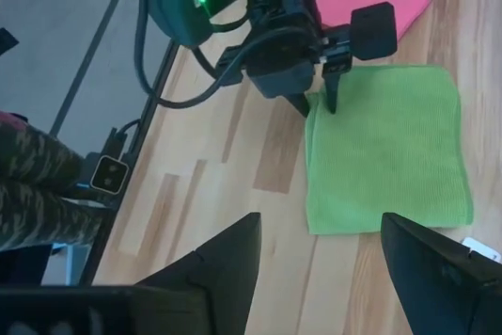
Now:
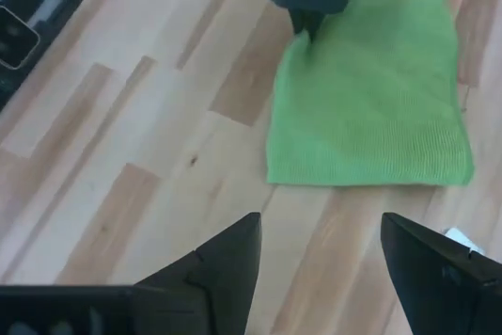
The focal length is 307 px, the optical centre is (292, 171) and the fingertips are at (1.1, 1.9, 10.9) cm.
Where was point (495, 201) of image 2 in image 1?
[499, 208]
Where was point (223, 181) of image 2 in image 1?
[276, 240]
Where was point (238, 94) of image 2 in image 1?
[271, 172]
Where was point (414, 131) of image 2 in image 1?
[422, 181]
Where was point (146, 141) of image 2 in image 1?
[213, 223]
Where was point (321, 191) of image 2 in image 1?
[353, 238]
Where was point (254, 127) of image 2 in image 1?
[289, 194]
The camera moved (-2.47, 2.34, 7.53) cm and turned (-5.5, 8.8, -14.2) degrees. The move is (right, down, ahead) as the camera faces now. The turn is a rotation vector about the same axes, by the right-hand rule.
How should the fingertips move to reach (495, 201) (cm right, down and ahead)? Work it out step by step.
In image 1: (499, 208)
Lens distortion: small
With the camera's turn undone = (499, 208) rotated by (5.5, -8.8, 14.2) degrees = (425, 216)
Parallax in x = 425 - 495 = -70 px
Pixels from centre = 425 - 292 = 133 px
Depth = (focal length · move right - pixels from centre · move ahead) / parallax = (307 · (-2.47) - 133 · 7.53) / (-70) = (-758.29 - 1001.49) / (-70) = -1759.78 / (-70) = 25.1 cm
Right of the camera ≈ 16.8 cm
Down from the camera ≈ 2.5 cm
Offset = (right, down, depth) - fingertips = (16.8, 2.5, 25.1) - (1.1, 1.9, 10.9) = (15.7, 0.6, 14.2) cm
Between the fingers? no
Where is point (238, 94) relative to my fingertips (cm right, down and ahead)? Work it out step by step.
In image 1: (271, 172)
Lens distortion: small
With the camera's turn undone = (271, 172) rotated by (5.5, -8.8, 14.2) degrees = (227, 131)
Parallax in y = 131 - 94 = 37 px
Pixels from centre = 131 - 171 = -40 px
Depth = (focal length · move down - pixels from centre · move ahead) / parallax = (307 · 2.34 - (-40) · 7.53) / 37 = (718.38 - (-301.2)) / 37 = 1019.58 / 37 = 27.6 cm
Right of the camera = (x - centre x) · depth / focal length = (238 - 292) · 27.6 / 307 = -4.9 cm
Down from the camera = (y - centre y) · depth / focal length = (94 - 171) · 27.6 / 307 = -6.9 cm
Offset = (right, down, depth) - fingertips = (-4.9, -6.9, 27.6) - (1.1, 1.9, 10.9) = (-6.0, -8.8, 16.7) cm
Between the fingers? no
